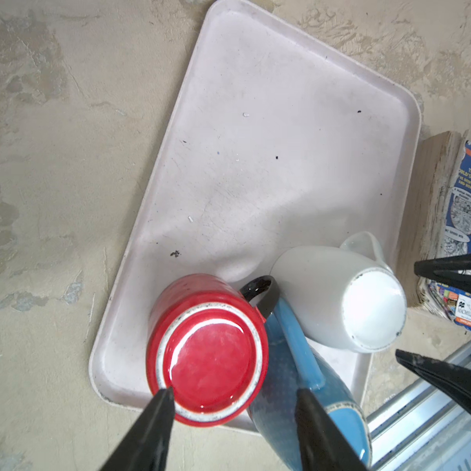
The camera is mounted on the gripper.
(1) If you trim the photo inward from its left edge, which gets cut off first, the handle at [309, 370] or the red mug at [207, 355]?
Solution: the red mug
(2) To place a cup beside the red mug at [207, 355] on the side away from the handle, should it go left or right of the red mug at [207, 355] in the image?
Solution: left
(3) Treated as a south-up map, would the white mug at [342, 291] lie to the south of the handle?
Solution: yes
